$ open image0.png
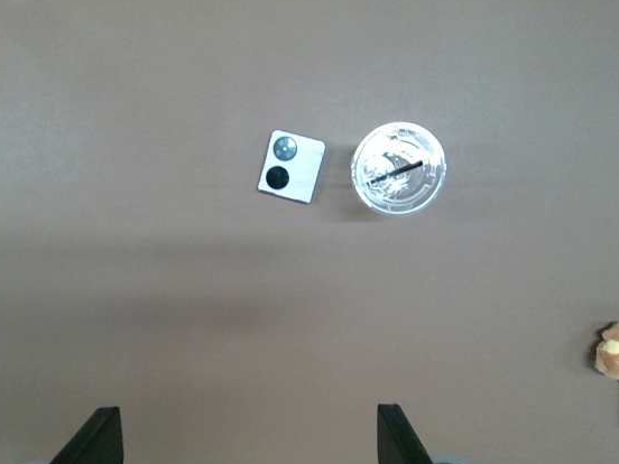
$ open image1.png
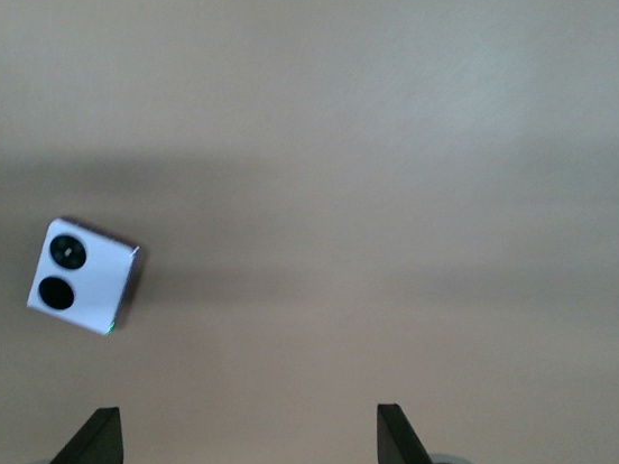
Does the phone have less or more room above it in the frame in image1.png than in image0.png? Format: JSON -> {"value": "more"}
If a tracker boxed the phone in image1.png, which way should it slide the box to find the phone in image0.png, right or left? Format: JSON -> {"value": "right"}
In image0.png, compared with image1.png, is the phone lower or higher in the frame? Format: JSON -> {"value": "higher"}
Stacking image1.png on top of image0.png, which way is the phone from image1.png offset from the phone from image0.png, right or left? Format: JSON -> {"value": "left"}
